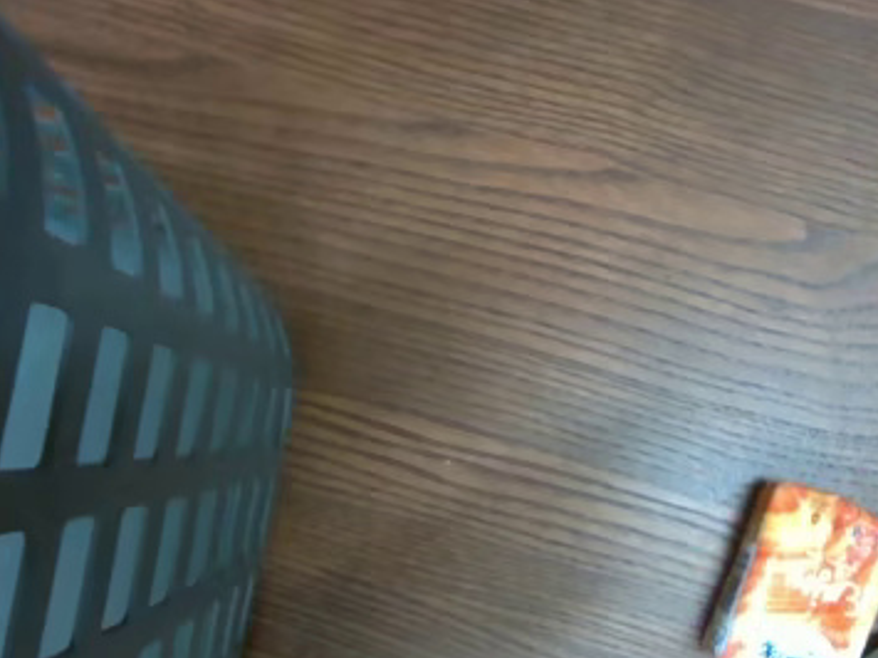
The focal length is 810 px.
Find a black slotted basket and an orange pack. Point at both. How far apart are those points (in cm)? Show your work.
Black slotted basket: at (11, 463), depth ~ 12.0 cm
Orange pack: at (822, 550), depth ~ 30.5 cm
Offset across the image ~ 19.2 cm
Depth offset = 30.5 - 12.0 = 18.5 cm
Straight-line distance = sqrt(offset across the image**2 + depth offset**2) = sqrt(19.2**2 + 18.5**2) = 26.7 cm
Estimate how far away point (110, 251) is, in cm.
14.5
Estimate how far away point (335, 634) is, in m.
0.34
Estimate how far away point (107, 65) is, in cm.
34.0
